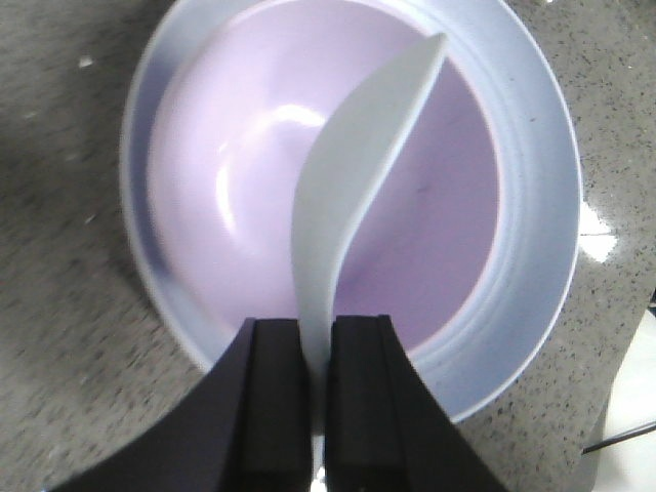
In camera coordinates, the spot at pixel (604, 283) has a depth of 307 mm.
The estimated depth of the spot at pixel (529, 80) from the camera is 271 mm.
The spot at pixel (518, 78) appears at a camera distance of 273 mm.
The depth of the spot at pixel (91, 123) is 215 mm.
